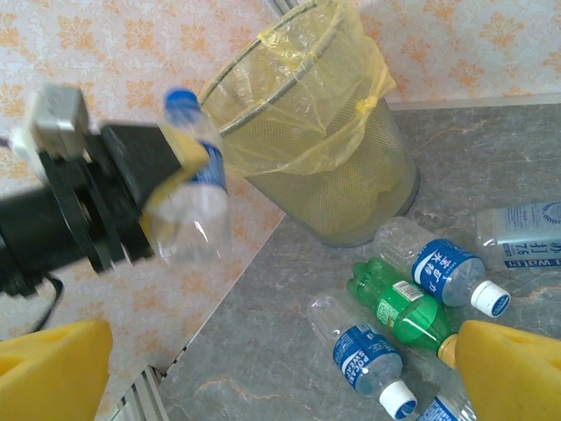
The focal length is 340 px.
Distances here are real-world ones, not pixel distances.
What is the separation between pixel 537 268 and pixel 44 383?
428 mm

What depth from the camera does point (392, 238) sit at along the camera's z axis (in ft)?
1.407

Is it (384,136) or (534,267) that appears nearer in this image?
(534,267)

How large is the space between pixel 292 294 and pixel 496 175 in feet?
1.129

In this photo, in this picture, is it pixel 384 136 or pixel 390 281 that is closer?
pixel 390 281

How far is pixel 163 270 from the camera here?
2.183 ft

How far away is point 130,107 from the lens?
1.896ft

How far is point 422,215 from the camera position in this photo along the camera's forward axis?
495 mm

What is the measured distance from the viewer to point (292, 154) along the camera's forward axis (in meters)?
0.383

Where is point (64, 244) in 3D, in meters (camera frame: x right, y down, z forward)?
(-0.133, 0.022, 0.206)

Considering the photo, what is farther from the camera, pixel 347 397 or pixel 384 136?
pixel 384 136

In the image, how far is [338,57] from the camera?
353mm

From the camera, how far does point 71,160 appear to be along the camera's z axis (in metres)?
0.199

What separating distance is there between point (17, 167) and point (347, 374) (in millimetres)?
542

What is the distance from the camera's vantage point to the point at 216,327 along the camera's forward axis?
62.6cm

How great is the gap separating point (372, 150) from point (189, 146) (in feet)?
0.920

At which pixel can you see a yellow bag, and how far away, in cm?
[316, 132], 36.2 cm

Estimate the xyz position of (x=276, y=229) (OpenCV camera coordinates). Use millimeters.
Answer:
(-15, 44, 695)
